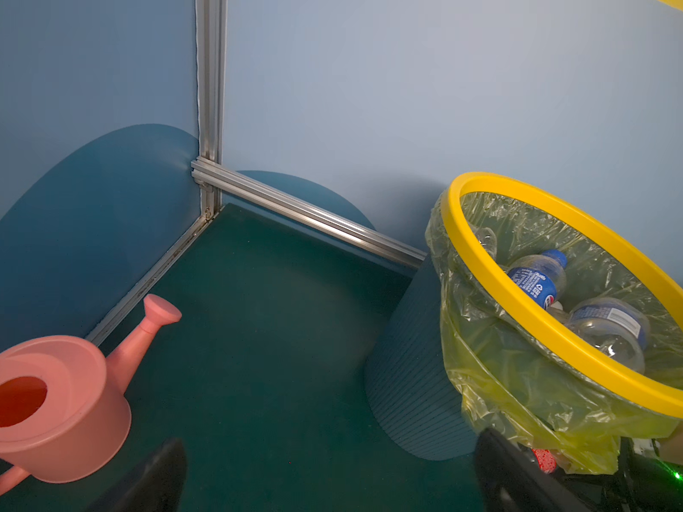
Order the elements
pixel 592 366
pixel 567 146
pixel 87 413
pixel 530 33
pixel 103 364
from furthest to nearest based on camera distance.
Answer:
pixel 567 146 → pixel 530 33 → pixel 103 364 → pixel 87 413 → pixel 592 366

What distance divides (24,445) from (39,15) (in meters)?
0.33

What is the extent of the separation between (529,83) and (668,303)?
0.30 metres

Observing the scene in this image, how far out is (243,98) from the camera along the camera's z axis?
505 millimetres

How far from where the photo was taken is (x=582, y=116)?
0.45 m

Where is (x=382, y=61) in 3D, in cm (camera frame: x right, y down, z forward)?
(5.7, -25.8, 44.6)

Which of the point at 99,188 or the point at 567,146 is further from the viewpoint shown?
the point at 567,146

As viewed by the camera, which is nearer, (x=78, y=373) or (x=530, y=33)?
(x=78, y=373)

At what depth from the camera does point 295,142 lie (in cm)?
53.5

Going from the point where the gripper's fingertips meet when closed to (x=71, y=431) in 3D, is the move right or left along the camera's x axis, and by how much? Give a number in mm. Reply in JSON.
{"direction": "left", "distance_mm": 211}

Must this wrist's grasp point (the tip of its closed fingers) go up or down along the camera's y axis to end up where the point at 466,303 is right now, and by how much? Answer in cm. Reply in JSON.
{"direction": "up", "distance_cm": 2.2}

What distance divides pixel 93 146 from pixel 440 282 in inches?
16.18

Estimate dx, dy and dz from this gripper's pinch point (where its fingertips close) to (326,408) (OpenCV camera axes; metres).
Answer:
(-0.017, 0.149, 0.315)

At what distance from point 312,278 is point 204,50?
0.38 meters

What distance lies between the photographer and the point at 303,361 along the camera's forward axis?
1.450 ft

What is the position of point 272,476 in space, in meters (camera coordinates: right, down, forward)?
(-0.084, 0.249, 0.326)

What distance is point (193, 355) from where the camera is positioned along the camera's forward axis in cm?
39.0

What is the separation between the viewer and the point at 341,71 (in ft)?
1.51

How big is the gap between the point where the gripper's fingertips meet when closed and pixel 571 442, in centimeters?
24.5

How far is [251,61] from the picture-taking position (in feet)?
1.55

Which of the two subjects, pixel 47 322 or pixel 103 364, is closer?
pixel 103 364

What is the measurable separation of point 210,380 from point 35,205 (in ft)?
0.86

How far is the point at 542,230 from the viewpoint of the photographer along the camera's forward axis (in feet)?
1.27

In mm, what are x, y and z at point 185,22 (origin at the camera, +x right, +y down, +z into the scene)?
(-219, -301, 421)

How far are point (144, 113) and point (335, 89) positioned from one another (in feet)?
0.90

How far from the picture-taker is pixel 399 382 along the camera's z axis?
1.175 feet

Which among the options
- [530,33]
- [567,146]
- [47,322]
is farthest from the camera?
[567,146]
